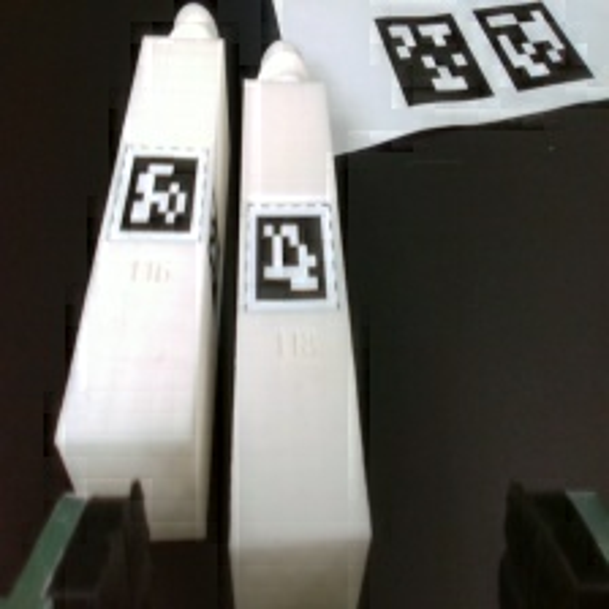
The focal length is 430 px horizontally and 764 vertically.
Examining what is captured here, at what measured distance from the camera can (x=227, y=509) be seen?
4.97 inches

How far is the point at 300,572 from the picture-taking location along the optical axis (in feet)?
0.318

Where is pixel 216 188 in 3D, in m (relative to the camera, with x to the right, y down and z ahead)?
(-0.031, -0.021, 0.143)

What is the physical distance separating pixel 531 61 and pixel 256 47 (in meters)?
0.147

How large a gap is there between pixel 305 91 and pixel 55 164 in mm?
110

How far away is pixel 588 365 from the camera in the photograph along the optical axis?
0.503 ft

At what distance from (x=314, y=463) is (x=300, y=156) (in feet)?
0.215

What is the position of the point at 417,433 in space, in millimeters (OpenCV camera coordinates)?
(35, 24, 139)

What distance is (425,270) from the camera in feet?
0.549

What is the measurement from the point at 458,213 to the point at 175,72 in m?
0.117

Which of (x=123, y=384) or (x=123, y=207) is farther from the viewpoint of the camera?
(x=123, y=207)

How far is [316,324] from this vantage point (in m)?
0.115

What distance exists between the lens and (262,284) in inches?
4.71

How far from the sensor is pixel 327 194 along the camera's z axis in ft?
0.448

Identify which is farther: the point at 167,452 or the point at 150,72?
the point at 150,72

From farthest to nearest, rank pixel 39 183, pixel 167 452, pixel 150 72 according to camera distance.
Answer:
1. pixel 39 183
2. pixel 150 72
3. pixel 167 452

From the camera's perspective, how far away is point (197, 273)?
0.120 m

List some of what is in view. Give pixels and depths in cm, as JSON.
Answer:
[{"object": "marker board", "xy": [449, 69], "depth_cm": 22.3}]
